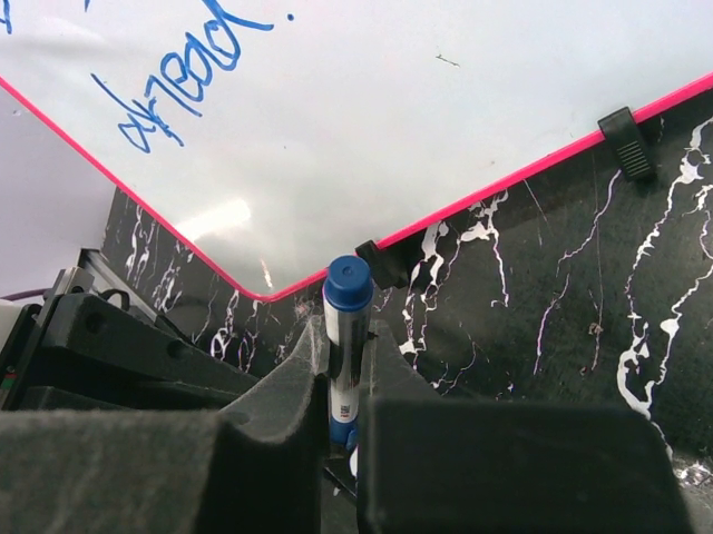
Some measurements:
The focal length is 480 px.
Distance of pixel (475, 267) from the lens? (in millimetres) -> approximately 279 millimeters
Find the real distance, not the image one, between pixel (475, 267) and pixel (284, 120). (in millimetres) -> approximately 135 millimeters
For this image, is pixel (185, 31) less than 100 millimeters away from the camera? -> no
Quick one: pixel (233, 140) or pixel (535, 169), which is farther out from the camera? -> pixel (233, 140)
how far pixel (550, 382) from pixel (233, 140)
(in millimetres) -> approximately 218 millimeters
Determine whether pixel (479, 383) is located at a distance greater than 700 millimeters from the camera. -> no
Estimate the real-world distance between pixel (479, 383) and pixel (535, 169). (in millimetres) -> approximately 120 millimeters
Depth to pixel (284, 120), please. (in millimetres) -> approximately 260 millimeters
